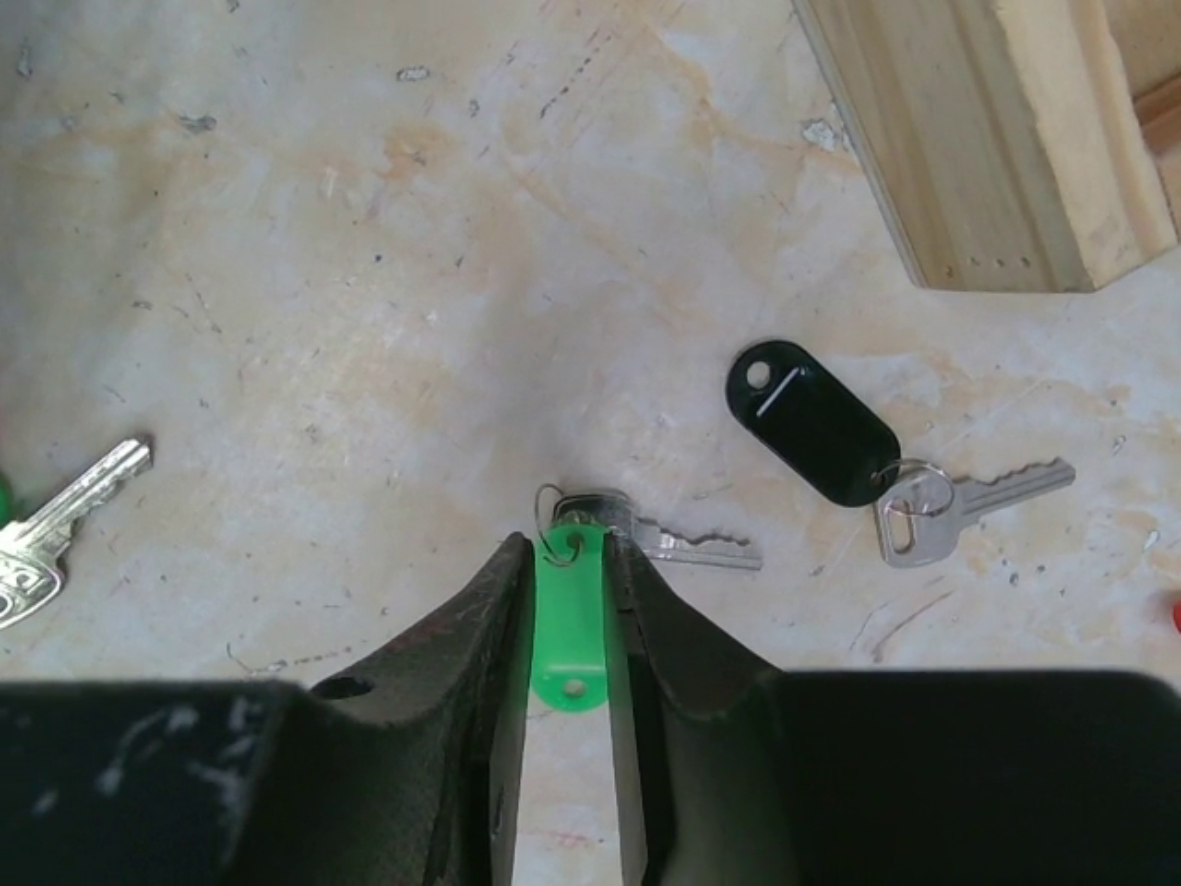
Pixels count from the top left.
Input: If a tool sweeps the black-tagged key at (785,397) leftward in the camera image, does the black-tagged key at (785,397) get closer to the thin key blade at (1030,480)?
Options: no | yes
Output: no
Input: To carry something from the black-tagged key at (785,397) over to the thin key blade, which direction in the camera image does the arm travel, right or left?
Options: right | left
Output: right
